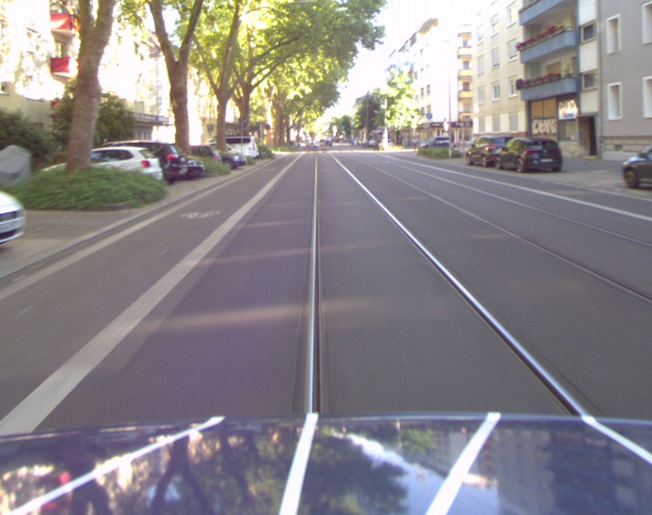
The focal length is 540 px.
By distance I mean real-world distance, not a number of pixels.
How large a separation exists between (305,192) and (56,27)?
2596 centimetres

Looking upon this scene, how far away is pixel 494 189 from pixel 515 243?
8.22 meters

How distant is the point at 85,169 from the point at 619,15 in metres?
25.3

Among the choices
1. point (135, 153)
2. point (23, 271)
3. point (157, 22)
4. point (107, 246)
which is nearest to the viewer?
point (23, 271)

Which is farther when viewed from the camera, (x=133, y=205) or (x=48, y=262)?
(x=133, y=205)

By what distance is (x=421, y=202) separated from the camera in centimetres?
1287

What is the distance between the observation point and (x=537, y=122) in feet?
119

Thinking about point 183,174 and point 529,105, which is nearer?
point 183,174

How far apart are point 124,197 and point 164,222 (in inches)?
79.2

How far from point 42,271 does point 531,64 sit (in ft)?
121

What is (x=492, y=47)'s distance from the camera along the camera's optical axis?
4338 centimetres

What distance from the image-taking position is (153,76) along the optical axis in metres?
63.3

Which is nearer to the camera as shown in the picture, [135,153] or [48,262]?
[48,262]

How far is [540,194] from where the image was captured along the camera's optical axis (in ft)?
47.9

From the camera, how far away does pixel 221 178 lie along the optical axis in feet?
77.1

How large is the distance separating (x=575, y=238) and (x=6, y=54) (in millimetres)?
30345

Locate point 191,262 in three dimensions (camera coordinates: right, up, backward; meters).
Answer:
(-1.89, -0.03, -7.68)

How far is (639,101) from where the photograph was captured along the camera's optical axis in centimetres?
2418

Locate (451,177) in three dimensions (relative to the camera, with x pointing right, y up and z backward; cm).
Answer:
(477, 310, -2024)

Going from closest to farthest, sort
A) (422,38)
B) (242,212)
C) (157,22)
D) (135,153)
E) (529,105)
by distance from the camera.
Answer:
(242,212)
(135,153)
(157,22)
(529,105)
(422,38)

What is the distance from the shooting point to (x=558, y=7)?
31208mm

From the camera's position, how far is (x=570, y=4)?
30456mm

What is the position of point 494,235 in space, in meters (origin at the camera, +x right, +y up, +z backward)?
(2.71, 0.41, -8.83)
